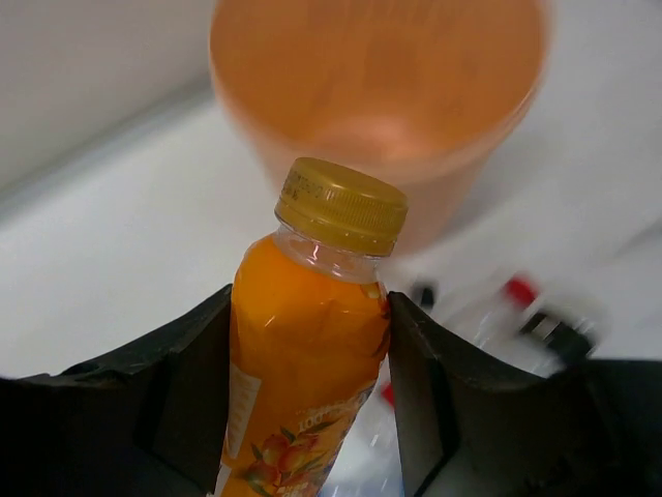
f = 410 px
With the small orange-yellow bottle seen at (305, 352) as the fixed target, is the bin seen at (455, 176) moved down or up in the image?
Down
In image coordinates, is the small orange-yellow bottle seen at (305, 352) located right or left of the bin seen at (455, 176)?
Left
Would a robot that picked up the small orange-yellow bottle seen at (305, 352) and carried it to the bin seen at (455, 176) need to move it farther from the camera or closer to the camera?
Farther
